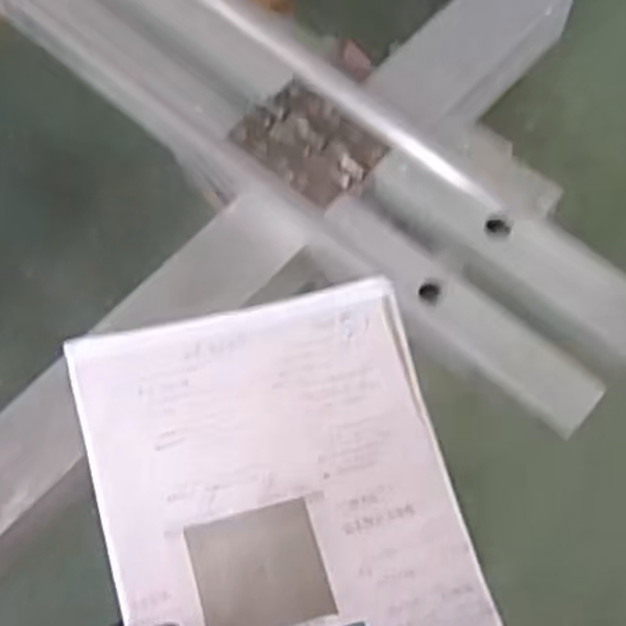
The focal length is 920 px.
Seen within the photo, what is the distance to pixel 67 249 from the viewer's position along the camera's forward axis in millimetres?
1682

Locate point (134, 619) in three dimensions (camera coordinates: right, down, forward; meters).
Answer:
(-0.101, 0.173, 0.505)

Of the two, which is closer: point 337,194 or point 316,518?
point 316,518

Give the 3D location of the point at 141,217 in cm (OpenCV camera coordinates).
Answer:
(-32.2, -17.5, 172.8)

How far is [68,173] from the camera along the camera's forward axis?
5.492 ft

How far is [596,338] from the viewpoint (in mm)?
956

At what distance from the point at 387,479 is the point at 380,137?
1.910 ft

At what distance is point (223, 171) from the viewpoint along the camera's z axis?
3.458 feet

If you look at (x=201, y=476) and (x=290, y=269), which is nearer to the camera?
(x=201, y=476)

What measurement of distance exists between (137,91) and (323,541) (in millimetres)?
716

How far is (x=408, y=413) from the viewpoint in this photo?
1.853 ft

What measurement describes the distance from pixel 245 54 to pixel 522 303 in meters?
0.439

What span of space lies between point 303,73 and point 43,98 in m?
0.727

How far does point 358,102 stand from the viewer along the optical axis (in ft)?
3.522

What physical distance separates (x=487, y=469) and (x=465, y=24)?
635 mm

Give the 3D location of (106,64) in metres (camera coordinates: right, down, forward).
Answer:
(-0.248, -0.295, 1.120)

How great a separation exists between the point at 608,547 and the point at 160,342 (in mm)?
1027

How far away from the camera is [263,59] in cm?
110.3

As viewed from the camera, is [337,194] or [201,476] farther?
[337,194]

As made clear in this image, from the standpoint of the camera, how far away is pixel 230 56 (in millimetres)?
1112

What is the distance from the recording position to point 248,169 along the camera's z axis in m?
1.045
